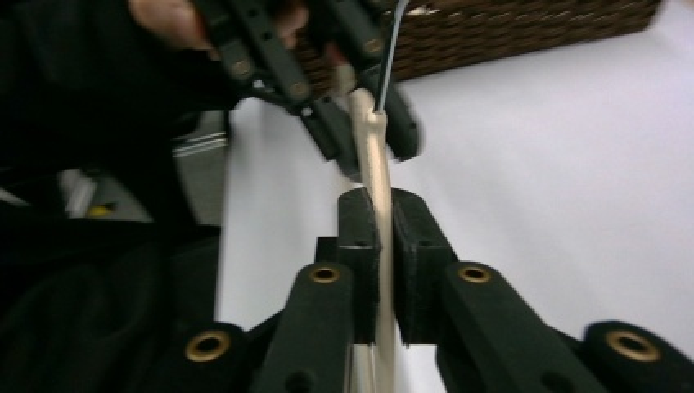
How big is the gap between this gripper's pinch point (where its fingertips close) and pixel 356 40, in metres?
0.085

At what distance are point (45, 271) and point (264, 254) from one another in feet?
0.767

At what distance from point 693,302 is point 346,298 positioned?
0.232 meters

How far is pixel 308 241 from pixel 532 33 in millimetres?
294

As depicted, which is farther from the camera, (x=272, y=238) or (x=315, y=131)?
(x=272, y=238)

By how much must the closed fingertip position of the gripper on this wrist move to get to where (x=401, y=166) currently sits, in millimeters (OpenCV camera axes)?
(37, -31, 181)

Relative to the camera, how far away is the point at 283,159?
12.71 inches

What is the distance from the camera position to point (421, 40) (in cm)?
33.0

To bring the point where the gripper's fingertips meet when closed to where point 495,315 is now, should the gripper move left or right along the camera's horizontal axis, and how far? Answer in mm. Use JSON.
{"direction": "right", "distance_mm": 16}

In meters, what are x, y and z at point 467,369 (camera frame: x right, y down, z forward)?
(0.023, 0.032, 0.066)

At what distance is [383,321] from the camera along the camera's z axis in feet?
0.288

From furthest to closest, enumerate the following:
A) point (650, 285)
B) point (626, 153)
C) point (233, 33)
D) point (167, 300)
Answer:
point (167, 300), point (626, 153), point (650, 285), point (233, 33)

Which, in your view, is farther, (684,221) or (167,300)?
(167,300)

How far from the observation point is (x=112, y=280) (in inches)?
13.53

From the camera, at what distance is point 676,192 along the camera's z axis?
0.780 ft

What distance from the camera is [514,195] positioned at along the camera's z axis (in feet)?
0.842

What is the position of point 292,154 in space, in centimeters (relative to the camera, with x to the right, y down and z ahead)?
(-4.9, -3.8, 32.5)

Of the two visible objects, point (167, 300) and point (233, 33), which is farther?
point (167, 300)

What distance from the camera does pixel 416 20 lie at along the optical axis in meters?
0.316

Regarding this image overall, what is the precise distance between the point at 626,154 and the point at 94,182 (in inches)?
68.95

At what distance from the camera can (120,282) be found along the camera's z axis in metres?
0.344

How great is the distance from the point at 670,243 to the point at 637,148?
8.5 centimetres

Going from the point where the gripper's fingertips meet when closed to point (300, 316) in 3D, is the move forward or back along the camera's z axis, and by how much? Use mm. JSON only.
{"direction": "back", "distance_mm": 52}

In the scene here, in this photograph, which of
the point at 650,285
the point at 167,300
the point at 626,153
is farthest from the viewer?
the point at 167,300

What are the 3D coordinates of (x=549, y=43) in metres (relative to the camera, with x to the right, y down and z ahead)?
(0.203, -0.153, 0.353)

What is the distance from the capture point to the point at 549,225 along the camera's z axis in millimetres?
237
